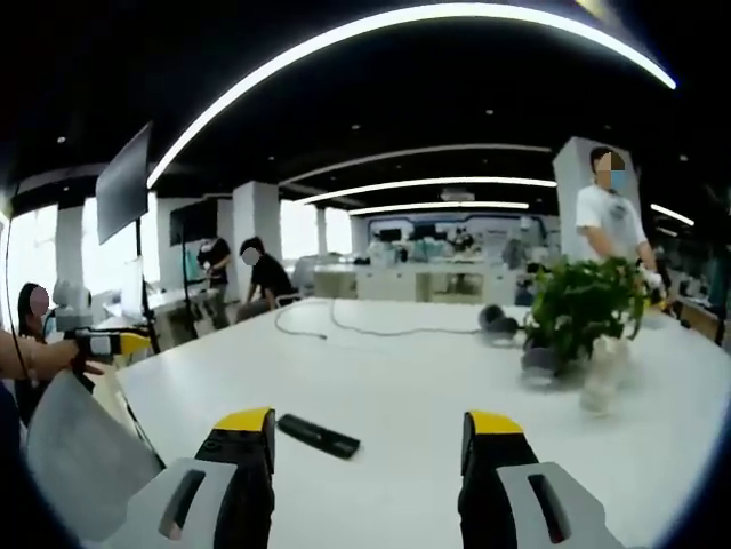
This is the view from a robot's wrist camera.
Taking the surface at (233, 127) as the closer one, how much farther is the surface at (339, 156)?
Just about 1.27m.
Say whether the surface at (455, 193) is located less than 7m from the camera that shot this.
Yes.
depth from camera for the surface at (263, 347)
0.72m or so.
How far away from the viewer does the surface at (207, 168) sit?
The camera is 2.71m from the surface at (207, 168).
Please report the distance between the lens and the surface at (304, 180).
4.35m or so.
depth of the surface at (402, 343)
I'd estimate 0.71m.
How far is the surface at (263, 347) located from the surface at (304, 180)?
roughly 4.51m
